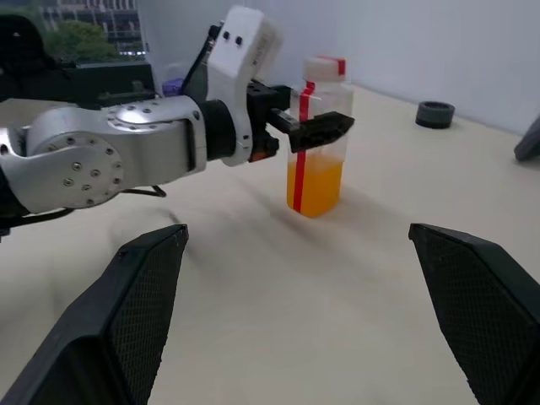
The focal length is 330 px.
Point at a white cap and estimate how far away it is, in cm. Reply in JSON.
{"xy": [319, 67], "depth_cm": 29.7}
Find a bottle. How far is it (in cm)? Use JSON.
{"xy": [315, 169], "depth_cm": 33.7}
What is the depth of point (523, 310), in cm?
6.0
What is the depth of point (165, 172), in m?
0.252
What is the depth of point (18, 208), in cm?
21.5
